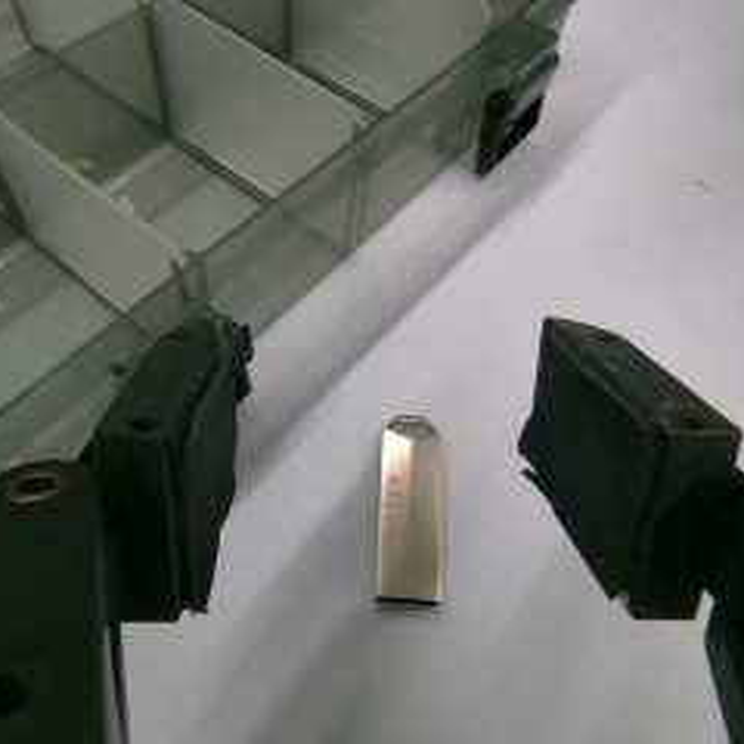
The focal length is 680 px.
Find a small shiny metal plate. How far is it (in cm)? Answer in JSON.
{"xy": [410, 509], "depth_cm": 13.4}
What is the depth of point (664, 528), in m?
0.076
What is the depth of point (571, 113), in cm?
20.6
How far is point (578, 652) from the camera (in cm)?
12.5
